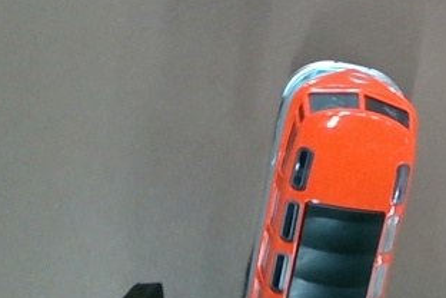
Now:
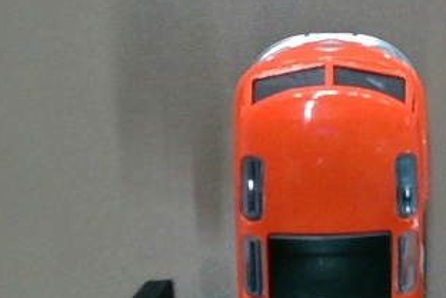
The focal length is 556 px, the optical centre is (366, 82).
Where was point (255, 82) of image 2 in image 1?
[310, 95]
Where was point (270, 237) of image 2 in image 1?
[308, 203]
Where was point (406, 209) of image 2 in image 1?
[398, 200]
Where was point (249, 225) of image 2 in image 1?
[293, 193]
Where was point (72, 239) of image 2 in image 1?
[121, 180]
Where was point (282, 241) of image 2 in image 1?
[314, 207]
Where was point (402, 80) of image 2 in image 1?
[406, 113]
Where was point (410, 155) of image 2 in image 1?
[407, 165]
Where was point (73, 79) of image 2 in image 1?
[150, 59]
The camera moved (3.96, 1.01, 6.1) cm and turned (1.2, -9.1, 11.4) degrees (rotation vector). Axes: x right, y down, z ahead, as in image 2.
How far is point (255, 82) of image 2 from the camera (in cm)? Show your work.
Same point in image 1: (310, 95)
Lens distortion: small
Corrected for the turn = (310, 95) rotated by (-1.2, 9.1, -11.4) degrees = (403, 109)
Disparity in x = 403 - 255 = 148 px
Pixels from centre = 403 - 366 = 37 px
Depth = (focal length * move right - pixels from centre * move ahead) / disparity = (556 * 3.96 - 37 * 6.1) / 148 = (2201.76 - 225.7) / 148 = 1976.06 / 148 = 13.4 cm
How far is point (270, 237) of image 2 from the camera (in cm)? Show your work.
Same point in image 1: (308, 203)
Lens distortion: small
Corrected for the turn = (308, 203) rotated by (-1.2, 9.1, -11.4) degrees = (422, 215)
Disparity in x = 422 - 270 = 152 px
Pixels from centre = 422 - 366 = 56 px
Depth = (focal length * move right - pixels from centre * move ahead) / disparity = (556 * 3.96 - 56 * 6.1) / 152 = (2201.76 - 341.6) / 152 = 1860.16 / 152 = 12.2 cm
